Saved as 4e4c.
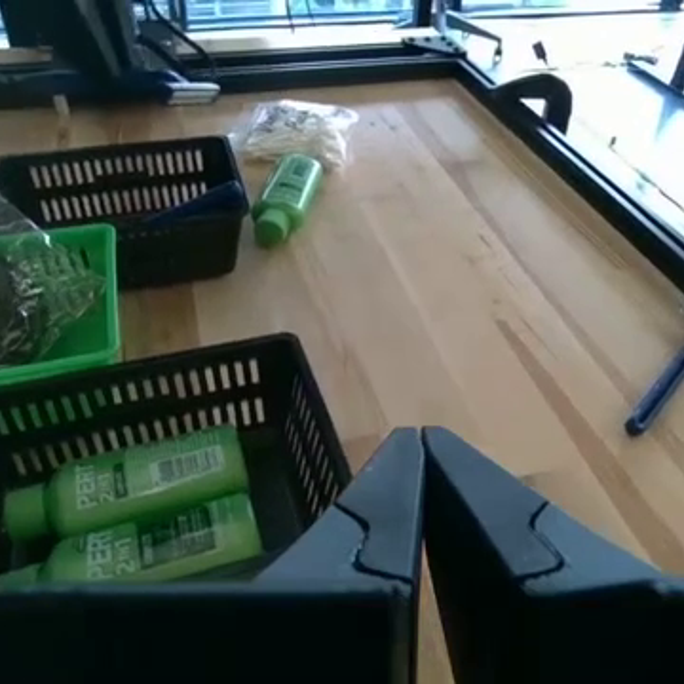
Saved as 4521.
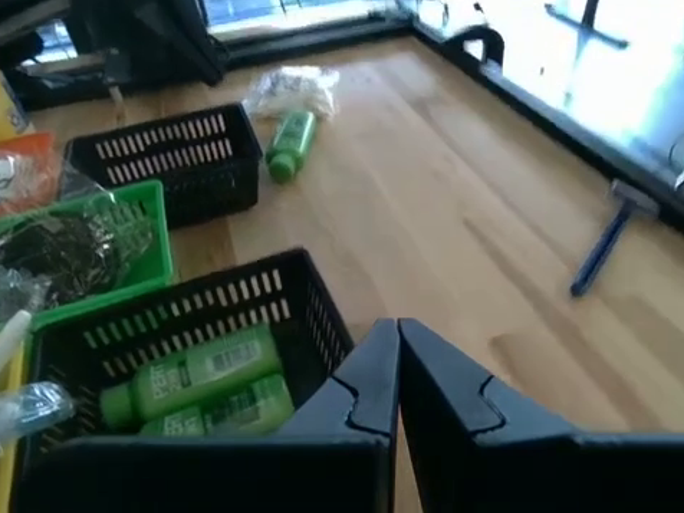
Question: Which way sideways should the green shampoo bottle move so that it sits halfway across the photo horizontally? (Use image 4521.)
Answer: Right.

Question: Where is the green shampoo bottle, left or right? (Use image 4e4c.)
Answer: Left.

